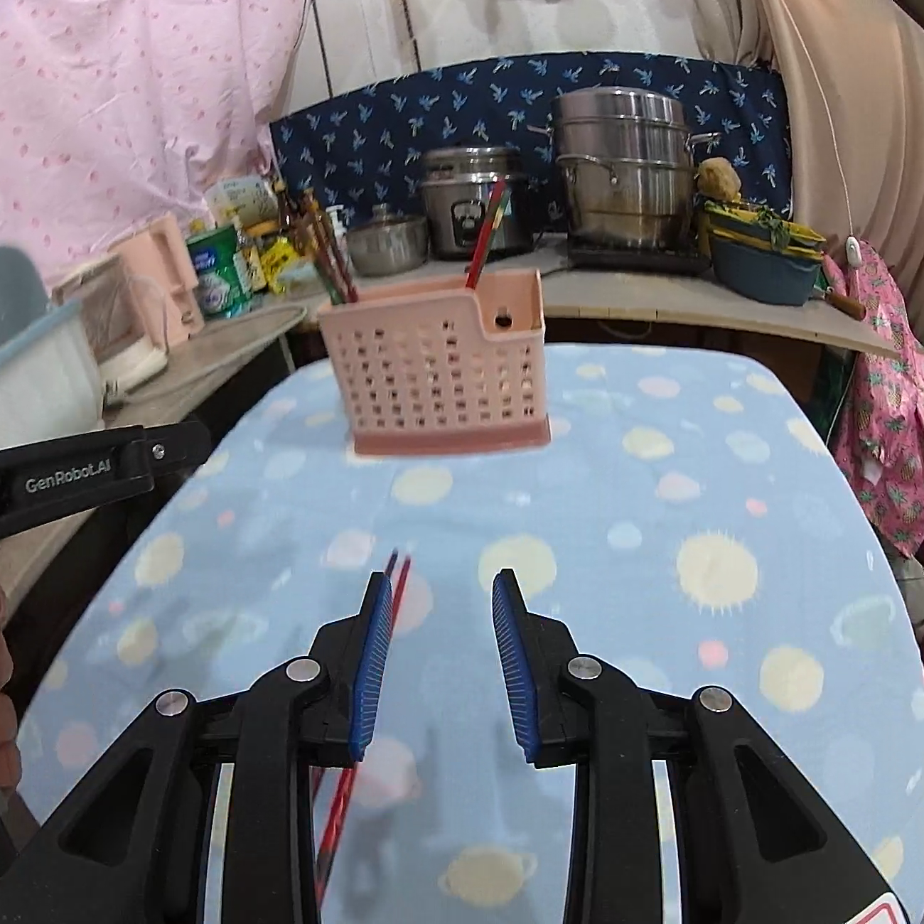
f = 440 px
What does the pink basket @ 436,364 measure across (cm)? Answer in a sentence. From the image, the width of the pink basket @ 436,364 is estimated at 17.9 centimeters.
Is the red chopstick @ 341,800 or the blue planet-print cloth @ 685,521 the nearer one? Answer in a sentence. Comparing the red chopstick @ 341,800 with the blue planet-print cloth @ 685,521, the nearer to the camera is the red chopstick.
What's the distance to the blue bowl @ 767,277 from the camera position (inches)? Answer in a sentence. Measured from the camera, the blue bowl @ 767,277 is 20.7 inches away.
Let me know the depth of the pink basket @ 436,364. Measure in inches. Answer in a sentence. The pink basket @ 436,364 appears at a camera distance of 13.7 inches.
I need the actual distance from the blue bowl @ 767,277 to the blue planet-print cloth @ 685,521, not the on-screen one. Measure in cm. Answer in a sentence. In the real scene, the blue bowl @ 767,277 and the blue planet-print cloth @ 685,521 are separated by 56.8 centimeters, point to point.
